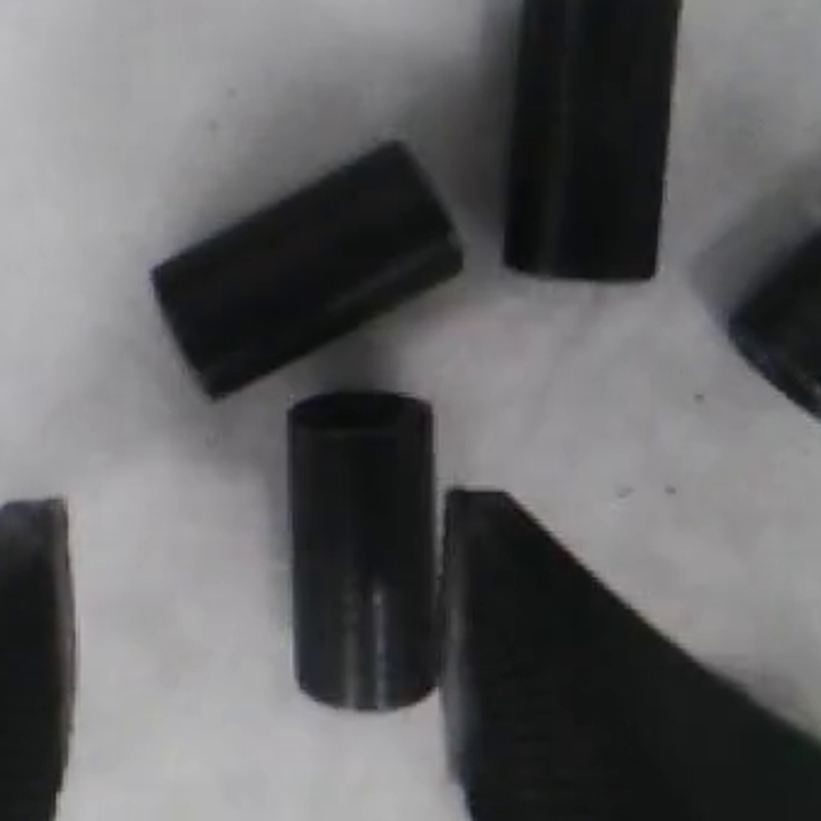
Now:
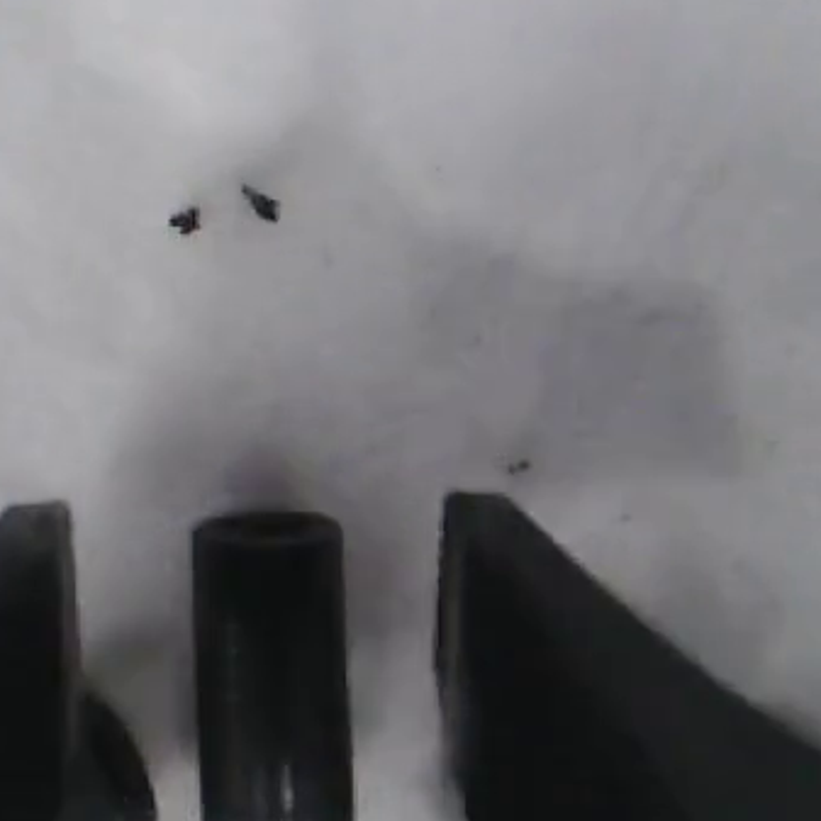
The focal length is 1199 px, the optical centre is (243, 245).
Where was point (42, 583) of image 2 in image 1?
on the gripper
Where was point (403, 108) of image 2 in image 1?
out of view
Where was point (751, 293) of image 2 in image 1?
out of view
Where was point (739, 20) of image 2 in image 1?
out of view
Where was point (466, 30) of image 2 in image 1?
out of view
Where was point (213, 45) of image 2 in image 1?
out of view
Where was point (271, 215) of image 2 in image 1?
out of view
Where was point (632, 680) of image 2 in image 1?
on the gripper
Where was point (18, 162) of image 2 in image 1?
out of view
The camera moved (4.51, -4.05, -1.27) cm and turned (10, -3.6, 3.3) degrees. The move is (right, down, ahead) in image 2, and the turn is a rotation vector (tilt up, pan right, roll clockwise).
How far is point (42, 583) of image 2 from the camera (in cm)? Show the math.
Match in image 1: it moves with the camera, so can't triangulate
Depth by eye ≈ 9.9 cm
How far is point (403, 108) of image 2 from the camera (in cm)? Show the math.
Match in image 1: out of view, so can't triangulate
Depth by eye ≈ 16.9 cm
